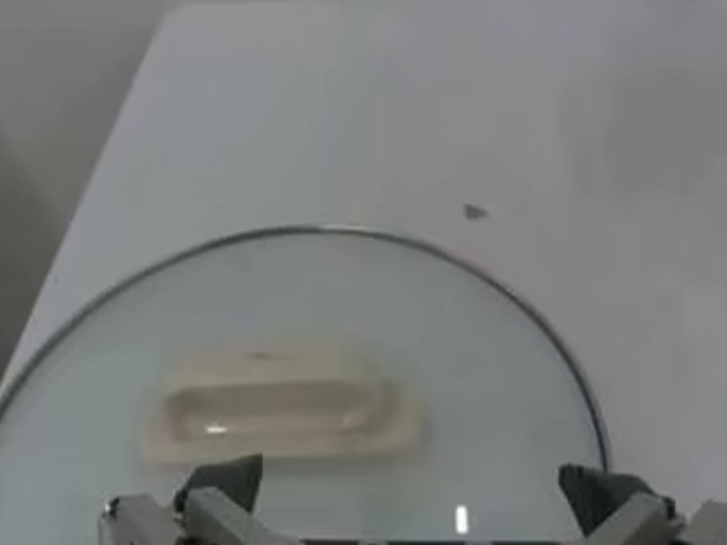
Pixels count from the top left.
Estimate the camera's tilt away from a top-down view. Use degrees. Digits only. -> 44
